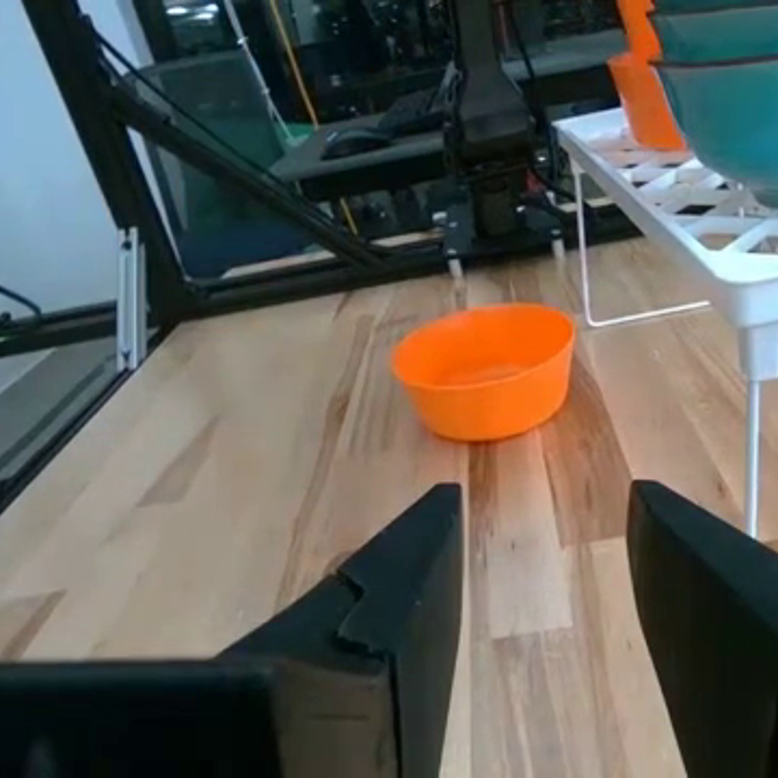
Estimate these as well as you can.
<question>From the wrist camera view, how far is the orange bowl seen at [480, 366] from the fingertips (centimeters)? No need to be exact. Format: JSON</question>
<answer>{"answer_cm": 40}</answer>
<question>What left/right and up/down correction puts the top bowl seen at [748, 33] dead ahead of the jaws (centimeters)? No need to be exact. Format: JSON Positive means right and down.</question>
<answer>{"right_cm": 6, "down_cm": -8}</answer>
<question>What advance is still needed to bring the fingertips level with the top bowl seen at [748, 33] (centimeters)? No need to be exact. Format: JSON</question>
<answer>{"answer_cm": 13}</answer>
